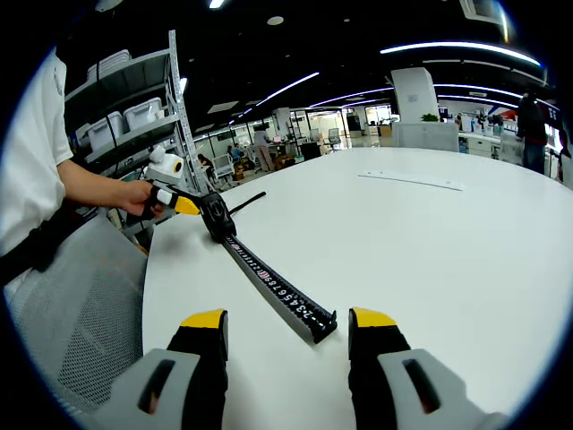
The photo places the point at <223, 125> at a depth of two hundred five inches.
The camera depth at the point at <165, 339> is six inches.
The point at <319, 284> sits seven inches from the camera.
